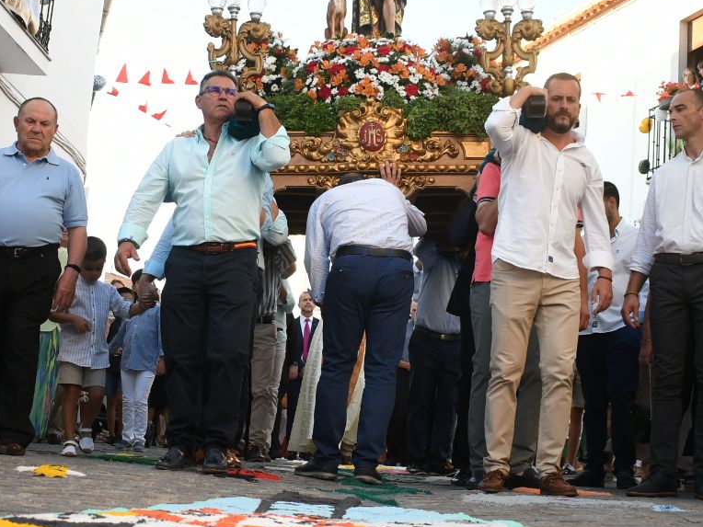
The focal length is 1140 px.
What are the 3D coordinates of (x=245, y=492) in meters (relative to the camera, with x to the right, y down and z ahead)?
(-0.39, 0.85, 4.19)

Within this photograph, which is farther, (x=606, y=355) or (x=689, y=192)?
(x=606, y=355)

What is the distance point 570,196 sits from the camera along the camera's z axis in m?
5.54

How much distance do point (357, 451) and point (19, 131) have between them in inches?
95.6

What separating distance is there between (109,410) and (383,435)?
6874mm

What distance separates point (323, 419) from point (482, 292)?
42.2 inches

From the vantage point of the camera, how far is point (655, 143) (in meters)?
19.5

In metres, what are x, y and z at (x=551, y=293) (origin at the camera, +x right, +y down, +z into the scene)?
(0.95, 0.15, 5.46)

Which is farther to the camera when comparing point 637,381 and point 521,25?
point 521,25

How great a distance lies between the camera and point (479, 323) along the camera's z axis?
596cm

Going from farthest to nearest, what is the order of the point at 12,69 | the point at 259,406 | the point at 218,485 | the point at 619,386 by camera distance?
1. the point at 12,69
2. the point at 259,406
3. the point at 619,386
4. the point at 218,485

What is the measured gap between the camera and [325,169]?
9.06 meters

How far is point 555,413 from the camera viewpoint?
17.5ft

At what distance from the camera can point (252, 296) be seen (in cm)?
538

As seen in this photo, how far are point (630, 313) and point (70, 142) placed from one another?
40.9 ft

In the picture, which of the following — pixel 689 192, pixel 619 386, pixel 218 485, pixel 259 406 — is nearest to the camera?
pixel 218 485

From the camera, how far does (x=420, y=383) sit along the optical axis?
315 inches

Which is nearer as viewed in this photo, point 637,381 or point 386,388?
point 386,388

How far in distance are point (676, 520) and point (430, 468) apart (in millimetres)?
4131

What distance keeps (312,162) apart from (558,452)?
4315 mm

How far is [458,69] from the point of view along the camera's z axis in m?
9.60

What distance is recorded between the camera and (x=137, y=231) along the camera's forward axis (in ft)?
18.4

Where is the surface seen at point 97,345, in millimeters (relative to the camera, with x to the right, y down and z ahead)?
(-1855, 599, 8257)
